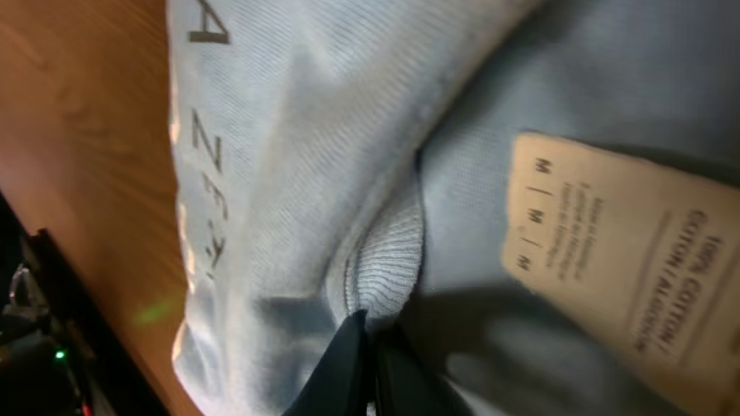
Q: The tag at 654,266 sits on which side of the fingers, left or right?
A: right
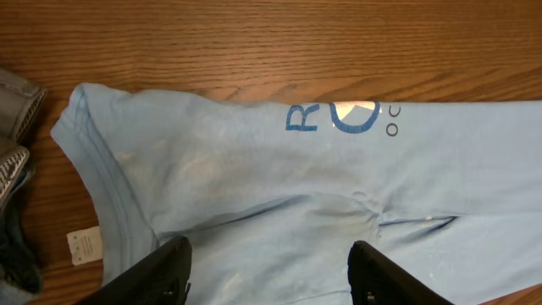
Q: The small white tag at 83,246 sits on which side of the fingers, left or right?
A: left
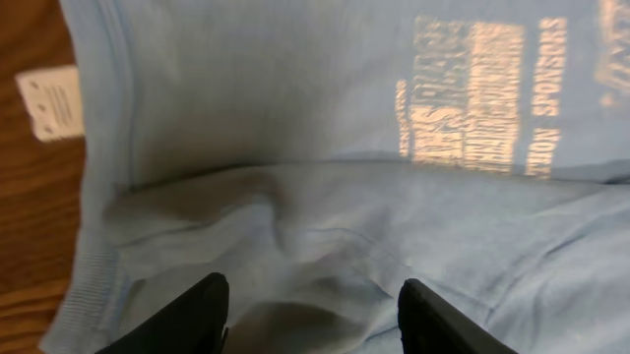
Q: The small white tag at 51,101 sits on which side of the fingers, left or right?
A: left
